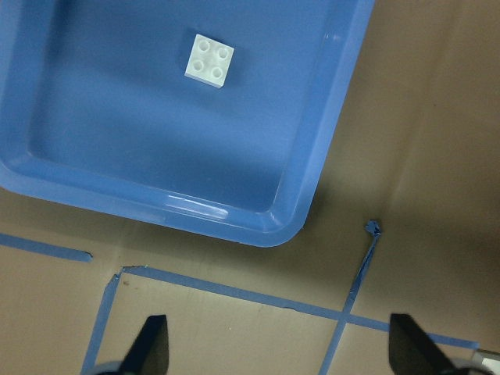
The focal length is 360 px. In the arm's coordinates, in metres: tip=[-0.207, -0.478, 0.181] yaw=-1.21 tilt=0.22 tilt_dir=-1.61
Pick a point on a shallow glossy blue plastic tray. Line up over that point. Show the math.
Shallow glossy blue plastic tray: pixel (108, 132)
Going straight down, the gripper lands at: (229, 222)
Error right in the picture ≈ -0.096 m
Error up in the picture ≈ 0.078 m
Picture right, in the arm's axes = (cos(yaw), sin(yaw)) = (cos(-1.21), sin(-1.21)) = (0.353, -0.936)
Picture up, in the arm's axes = (-sin(yaw), cos(yaw)) = (0.936, 0.353)
Move = error right * picture right + error up * picture up = -0.096 * (0.353, -0.936) + 0.078 * (0.936, 0.353) = (0.039, 0.117) m
Target = tip + move = (-0.207, -0.478) + (0.039, 0.117) = (-0.168, -0.361) m
Length of the move = sqrt(0.039^2 + 0.117^2) = 0.123 m
Already lined up (within 0.02 m)? 0.123 >= 0.02, so no
